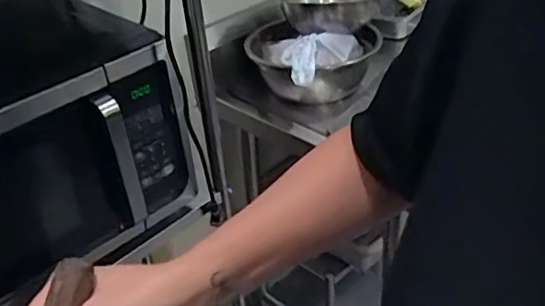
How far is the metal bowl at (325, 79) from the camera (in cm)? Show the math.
Edge pixels: (244, 41), (381, 48)
Real span: about 29.8 cm
Span in pixels = sqrt((381 - 244)^2 + (48 - 41)^2) = 137 px
Focal length: about 580 px
Depth = focal length * real span / span in pixels = 580 * 29.8 / 137 = 126.2 cm
